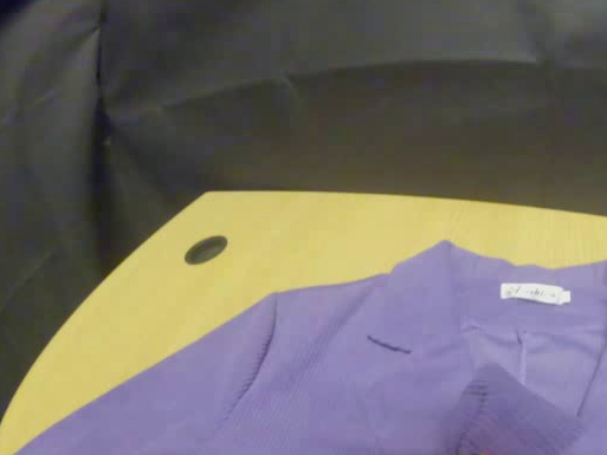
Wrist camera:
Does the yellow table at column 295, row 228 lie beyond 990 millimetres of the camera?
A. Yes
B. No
B
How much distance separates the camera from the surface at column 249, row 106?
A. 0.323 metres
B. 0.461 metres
B
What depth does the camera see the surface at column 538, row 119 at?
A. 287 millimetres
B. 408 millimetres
A
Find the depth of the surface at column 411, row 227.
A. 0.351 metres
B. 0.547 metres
A
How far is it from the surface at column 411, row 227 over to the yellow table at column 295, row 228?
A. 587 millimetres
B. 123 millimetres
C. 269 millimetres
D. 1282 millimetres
B
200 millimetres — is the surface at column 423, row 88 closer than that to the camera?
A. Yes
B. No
B
